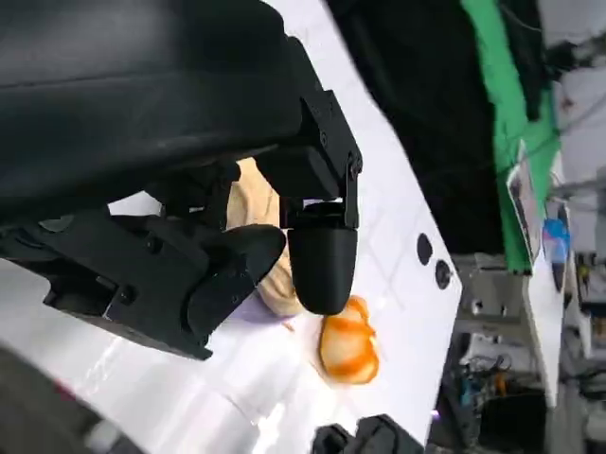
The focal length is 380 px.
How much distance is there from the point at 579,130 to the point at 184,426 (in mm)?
1879

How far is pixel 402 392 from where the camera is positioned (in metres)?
0.552

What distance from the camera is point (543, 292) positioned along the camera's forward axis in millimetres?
1100

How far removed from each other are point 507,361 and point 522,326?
1.113 metres

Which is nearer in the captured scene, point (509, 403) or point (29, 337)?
point (29, 337)

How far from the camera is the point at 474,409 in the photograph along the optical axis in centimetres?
123.5

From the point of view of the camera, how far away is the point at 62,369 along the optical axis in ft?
0.779

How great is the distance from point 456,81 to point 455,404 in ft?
3.024

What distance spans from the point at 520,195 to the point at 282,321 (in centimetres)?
74.7

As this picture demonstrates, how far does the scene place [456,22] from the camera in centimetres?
72.0

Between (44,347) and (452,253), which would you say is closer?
(44,347)

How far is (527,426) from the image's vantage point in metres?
1.809

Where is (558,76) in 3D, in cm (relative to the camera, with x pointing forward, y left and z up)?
(112.8, -76.6, 46.9)

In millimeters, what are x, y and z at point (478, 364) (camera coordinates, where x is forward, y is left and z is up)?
(2045, -942, -756)

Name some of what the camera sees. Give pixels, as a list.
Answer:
- towel [254, 204]

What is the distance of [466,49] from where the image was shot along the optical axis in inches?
28.99

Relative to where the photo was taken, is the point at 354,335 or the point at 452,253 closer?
the point at 354,335

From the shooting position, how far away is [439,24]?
73.7cm
